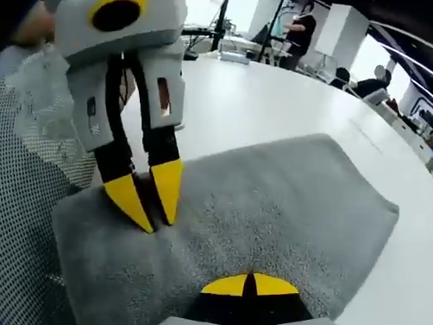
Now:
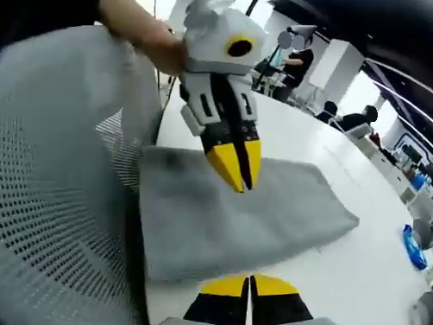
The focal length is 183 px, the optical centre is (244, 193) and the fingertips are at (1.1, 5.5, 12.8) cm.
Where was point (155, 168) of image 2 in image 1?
[75, 217]
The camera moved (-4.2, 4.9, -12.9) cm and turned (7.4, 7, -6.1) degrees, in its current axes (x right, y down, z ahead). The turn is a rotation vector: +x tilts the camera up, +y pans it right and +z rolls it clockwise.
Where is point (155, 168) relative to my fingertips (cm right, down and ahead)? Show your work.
Same point in image 1: (75, 217)
Lens distortion: too large to triangulate
Estimated depth ≈ 20.7 cm
Right of the camera ≈ -11.0 cm
Down from the camera ≈ -3.1 cm
Offset = (right, down, depth) - fingertips = (-11.0, -3.1, 20.7) - (1.1, 5.5, 12.8) = (-12.1, -8.6, 7.9) cm
Would closing now pinch that exact spot? no
